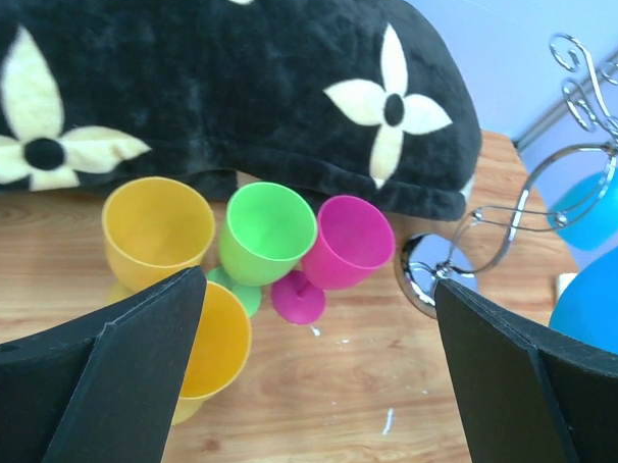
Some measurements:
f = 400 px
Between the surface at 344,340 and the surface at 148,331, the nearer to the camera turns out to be the surface at 148,331.
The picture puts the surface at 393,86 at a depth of 449 millimetres.
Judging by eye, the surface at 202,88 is 381 millimetres from the camera.
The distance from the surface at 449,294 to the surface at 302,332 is 380 millimetres.
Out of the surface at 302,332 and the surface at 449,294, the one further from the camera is the surface at 302,332.
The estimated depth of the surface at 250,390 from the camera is 435 millimetres.
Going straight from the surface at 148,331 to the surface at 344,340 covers 430 millimetres.
